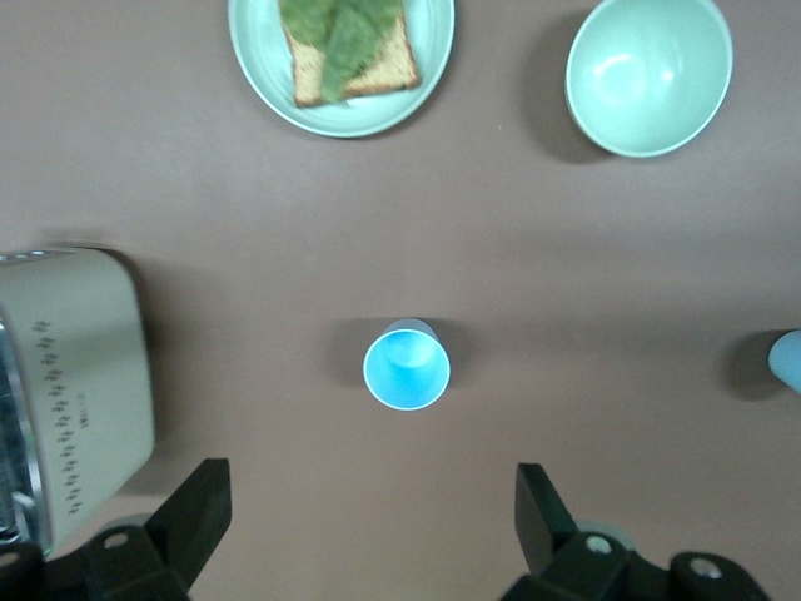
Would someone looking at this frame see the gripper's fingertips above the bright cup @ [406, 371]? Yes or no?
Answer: No.
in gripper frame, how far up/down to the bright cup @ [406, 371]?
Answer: It's 35 millimeters down.
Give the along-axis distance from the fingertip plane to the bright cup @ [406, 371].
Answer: Still 338 millimeters.
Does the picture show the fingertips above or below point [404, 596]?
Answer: In the picture, the fingertips are above point [404, 596].
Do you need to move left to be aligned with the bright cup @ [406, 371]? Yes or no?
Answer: no
